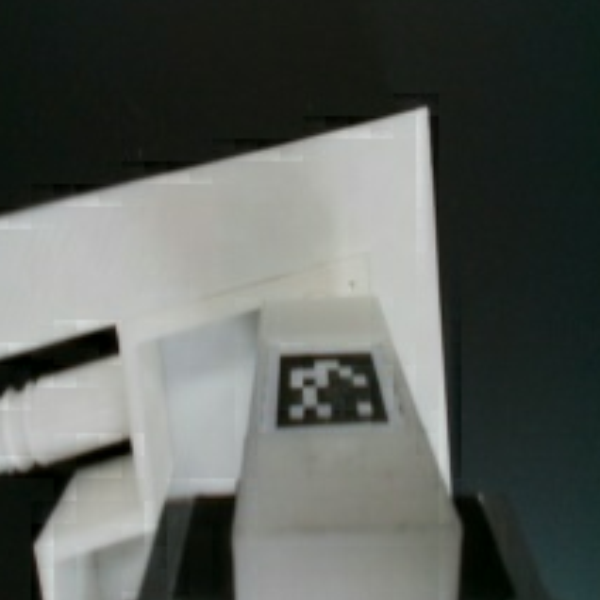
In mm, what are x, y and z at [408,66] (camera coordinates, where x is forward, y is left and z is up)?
(152, -37, 45)

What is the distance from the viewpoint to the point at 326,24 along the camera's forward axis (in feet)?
0.489

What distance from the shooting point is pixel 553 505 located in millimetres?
172

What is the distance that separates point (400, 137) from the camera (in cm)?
12.5

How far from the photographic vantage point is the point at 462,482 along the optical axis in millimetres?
169

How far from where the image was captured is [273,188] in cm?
12.4

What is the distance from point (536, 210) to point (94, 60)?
0.505 ft

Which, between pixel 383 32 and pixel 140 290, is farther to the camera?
pixel 383 32

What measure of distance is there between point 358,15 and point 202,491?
10.8 cm

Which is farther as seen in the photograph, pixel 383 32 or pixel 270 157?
pixel 383 32

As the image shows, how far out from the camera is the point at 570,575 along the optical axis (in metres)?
0.176

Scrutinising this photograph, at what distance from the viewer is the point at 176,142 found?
0.490 feet

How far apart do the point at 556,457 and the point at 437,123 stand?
86mm

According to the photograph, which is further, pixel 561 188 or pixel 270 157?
pixel 561 188

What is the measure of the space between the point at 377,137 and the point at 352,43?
3.4 cm

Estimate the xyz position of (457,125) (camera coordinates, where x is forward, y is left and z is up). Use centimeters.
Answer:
(15.5, -5.5, 3.4)

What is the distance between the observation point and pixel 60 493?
15.9 cm

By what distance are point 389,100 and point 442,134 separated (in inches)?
0.80

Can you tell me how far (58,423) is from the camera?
137mm

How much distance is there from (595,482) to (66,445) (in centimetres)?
19.0

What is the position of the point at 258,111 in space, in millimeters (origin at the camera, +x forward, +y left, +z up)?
(150, 14, 36)
